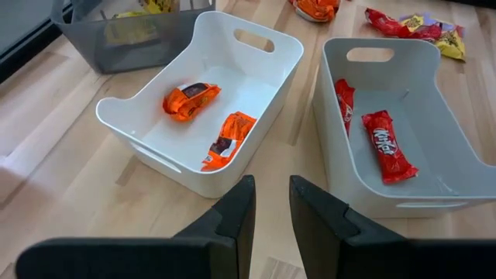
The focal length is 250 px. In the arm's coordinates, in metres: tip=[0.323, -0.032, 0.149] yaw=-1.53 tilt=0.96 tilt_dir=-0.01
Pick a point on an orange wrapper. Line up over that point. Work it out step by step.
Orange wrapper: pixel (184, 101)
Spot straight below the gripper: (250, 255)
Error right in the picture: about -0.079 m
Error up in the picture: about 0.156 m
Picture right, in the arm's axes = (cos(yaw), sin(yaw)) = (cos(-1.53), sin(-1.53)) = (0.041, -0.999)
Picture up, in the arm's axes = (-sin(yaw), cos(yaw)) = (0.999, 0.041)
Move = error right * picture right + error up * picture up = -0.079 * (0.041, -0.999) + 0.156 * (0.999, 0.041) = (0.153, 0.085) m
Target = tip + move = (0.323, -0.032) + (0.153, 0.085) = (0.476, 0.053) m
Length of the move = sqrt(0.153^2 + 0.085^2) = 0.175 m
Lined up already (within 0.02 m)? 0.175 >= 0.02, so no
